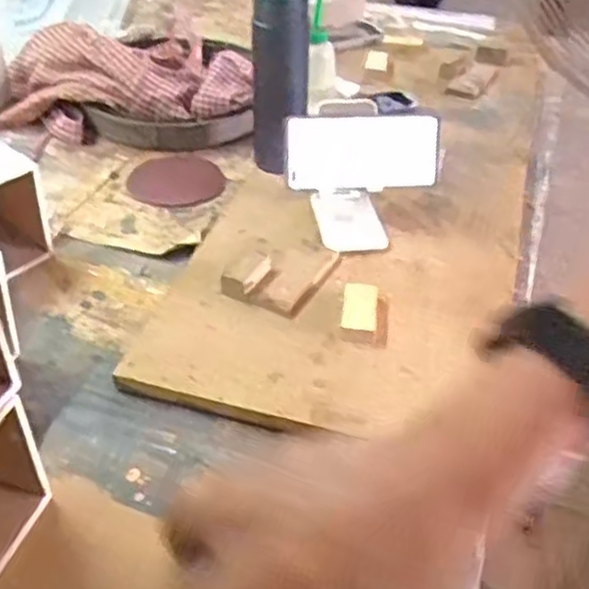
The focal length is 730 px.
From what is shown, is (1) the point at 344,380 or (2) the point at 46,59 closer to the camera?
(1) the point at 344,380

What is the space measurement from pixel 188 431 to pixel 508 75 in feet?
2.60

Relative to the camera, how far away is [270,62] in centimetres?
80.6

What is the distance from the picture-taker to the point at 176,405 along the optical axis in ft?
1.99

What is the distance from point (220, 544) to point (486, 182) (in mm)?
701

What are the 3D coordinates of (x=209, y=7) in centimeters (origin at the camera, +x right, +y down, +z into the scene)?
(-16.3, -55.1, 138.8)

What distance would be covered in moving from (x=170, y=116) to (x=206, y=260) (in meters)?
0.29

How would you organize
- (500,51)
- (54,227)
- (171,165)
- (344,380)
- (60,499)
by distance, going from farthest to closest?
(500,51) > (171,165) > (54,227) > (344,380) > (60,499)

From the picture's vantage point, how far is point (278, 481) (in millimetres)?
550

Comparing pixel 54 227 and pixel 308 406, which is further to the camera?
pixel 54 227

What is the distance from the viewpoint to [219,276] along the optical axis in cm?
70.7

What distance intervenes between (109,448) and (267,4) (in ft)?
1.57

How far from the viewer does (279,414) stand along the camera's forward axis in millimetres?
591

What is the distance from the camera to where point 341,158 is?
77.2 centimetres

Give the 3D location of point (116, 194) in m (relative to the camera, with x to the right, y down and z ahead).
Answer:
(-0.214, -0.120, 0.872)

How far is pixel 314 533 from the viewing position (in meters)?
0.26

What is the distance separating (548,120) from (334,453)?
680mm

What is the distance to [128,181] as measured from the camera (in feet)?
3.01

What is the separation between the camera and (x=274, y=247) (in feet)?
2.48

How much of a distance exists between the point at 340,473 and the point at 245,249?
0.29 m

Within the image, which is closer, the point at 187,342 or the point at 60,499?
the point at 60,499

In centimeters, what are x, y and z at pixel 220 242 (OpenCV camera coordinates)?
(-7.9, -5.5, 77.3)

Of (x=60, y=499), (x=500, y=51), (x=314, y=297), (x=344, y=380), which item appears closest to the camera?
(x=60, y=499)
